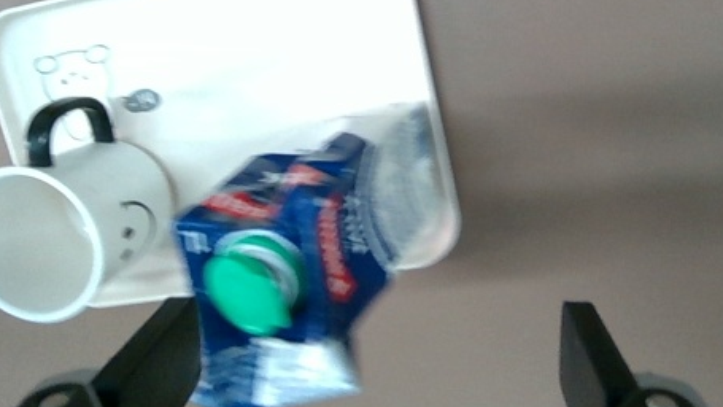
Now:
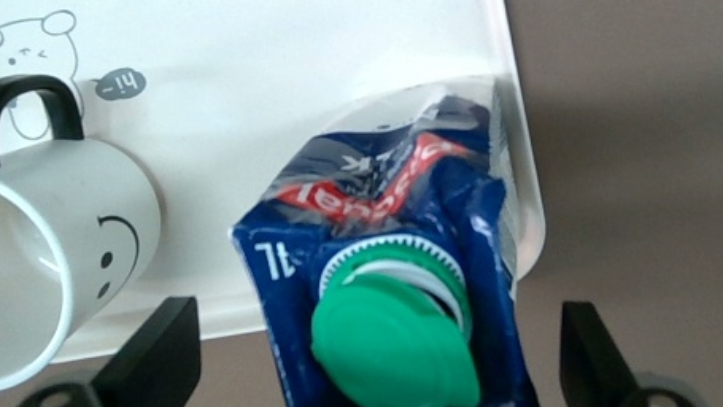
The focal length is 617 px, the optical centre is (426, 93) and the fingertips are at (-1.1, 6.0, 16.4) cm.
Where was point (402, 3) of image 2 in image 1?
[348, 45]
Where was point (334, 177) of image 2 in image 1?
[251, 188]
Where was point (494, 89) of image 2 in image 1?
[413, 115]
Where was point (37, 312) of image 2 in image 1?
[78, 268]
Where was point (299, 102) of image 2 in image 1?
[274, 117]
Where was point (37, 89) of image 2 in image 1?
[81, 107]
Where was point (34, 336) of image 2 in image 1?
[75, 284]
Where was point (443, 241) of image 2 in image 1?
[289, 236]
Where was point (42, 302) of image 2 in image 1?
[81, 262]
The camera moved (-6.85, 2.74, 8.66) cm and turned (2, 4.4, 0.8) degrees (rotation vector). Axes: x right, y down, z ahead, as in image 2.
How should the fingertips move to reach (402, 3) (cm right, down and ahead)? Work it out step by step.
In image 1: (348, 45)
Lens distortion: small
Without the rotation = (348, 45) rotated by (-2, -4.4, -0.8) degrees = (299, 68)
Disparity in x = 299 - 402 = -103 px
Pixels from centre = 299 - 426 = -127 px
Depth = (focal length × move right - pixels from centre × move ahead) / disparity = (617 × (-6.85) - (-127) × 8.66) / (-103) = (-4226.45 - (-1099.82)) / (-103) = -3126.63 / (-103) = 30.4 cm
Right of the camera = (x - centre x) × depth / focal length = (402 - 426) × 30.4 / 617 = -1.2 cm
Down from the camera = (y - centre y) × depth / focal length = (3 - 93) × 30.4 / 617 = -4.4 cm
From the fingertips = (right, down, depth) - fingertips = (-1.2, -4.4, 30.4) - (-1.1, 6.0, 16.4) = (-0.1, -10.4, 14.0) cm
Would closing now pinch that exact spot? no
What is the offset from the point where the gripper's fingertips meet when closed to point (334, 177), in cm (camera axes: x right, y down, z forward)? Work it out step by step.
In image 1: (251, 188)
Lens distortion: small
Without the rotation = (251, 188) rotated by (-2, -4.4, -0.8) degrees = (199, 216)
Disparity in x = 199 - 334 = -135 px
Pixels from centre = 199 - 426 = -227 px
Depth = (focal length × move right - pixels from centre × move ahead) / disparity = (617 × (-6.85) - (-227) × 8.66) / (-135) = (-4226.45 - (-1965.82)) / (-135) = -2260.63 / (-135) = 16.7 cm
Right of the camera = (x - centre x) × depth / focal length = (334 - 426) × 16.7 / 617 = -2.5 cm
Down from the camera = (y - centre y) × depth / focal length = (177 - 93) × 16.7 / 617 = 2.3 cm
From the fingertips = (right, down, depth) - fingertips = (-2.5, 2.3, 16.7) - (-1.1, 6.0, 16.4) = (-1.4, -3.7, 0.3) cm
Would closing now pinch that exact spot? no
